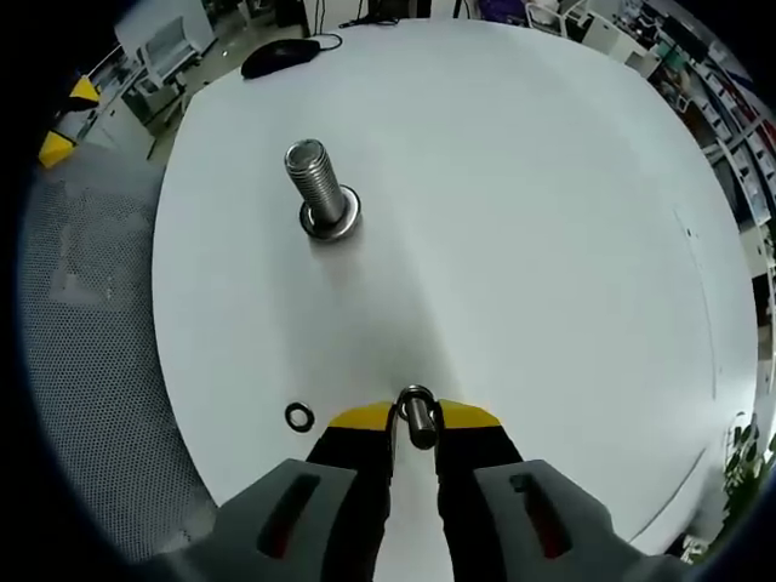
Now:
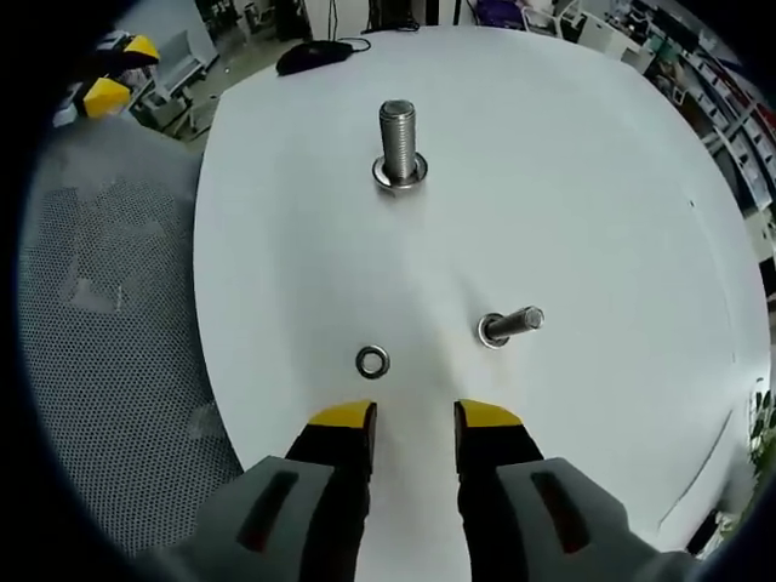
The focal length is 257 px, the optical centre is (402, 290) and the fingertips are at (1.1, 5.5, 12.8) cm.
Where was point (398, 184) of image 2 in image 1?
[325, 232]
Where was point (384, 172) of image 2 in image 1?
[312, 217]
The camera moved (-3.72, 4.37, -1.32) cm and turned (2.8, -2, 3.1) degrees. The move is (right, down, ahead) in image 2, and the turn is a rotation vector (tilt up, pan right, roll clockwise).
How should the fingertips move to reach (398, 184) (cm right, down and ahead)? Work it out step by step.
Same point in image 1: (325, 232)
Lens distortion: small
With the camera's turn undone = (325, 232) rotated by (-2.8, 2, -3.1) degrees = (333, 249)
Disparity in x = 333 - 398 = -65 px
Pixels from centre = 333 - 402 = -69 px
Depth = (focal length * move right - pixels from centre * move ahead) / disparity = (257 * (-3.72) - (-69) * (-1.32)) / (-65) = (-956.04 - 91.08) / (-65) = -1047.12 / (-65) = 16.1 cm
Right of the camera ≈ -0.3 cm
Down from the camera ≈ -7.1 cm
Offset = (right, down, depth) - fingertips = (-0.3, -7.1, 16.1) - (1.1, 5.5, 12.8) = (-1.4, -12.6, 3.3) cm
Between the fingers? no
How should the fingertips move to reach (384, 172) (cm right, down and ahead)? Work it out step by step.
Same point in image 1: (312, 217)
Lens distortion: small
With the camera's turn undone = (312, 217) rotated by (-2.8, 2, -3.1) degrees = (320, 236)
Disparity in x = 320 - 384 = -64 px
Pixels from centre = 320 - 402 = -82 px
Depth = (focal length * move right - pixels from centre * move ahead) / disparity = (257 * (-3.72) - (-82) * (-1.32)) / (-64) = (-956.04 - 108.24) / (-64) = -1064.28 / (-64) = 16.6 cm
Right of the camera ≈ -1.2 cm
Down from the camera ≈ -8.3 cm
Offset = (right, down, depth) - fingertips = (-1.2, -8.3, 16.6) - (1.1, 5.5, 12.8) = (-2.3, -13.8, 3.8) cm
Between the fingers? no
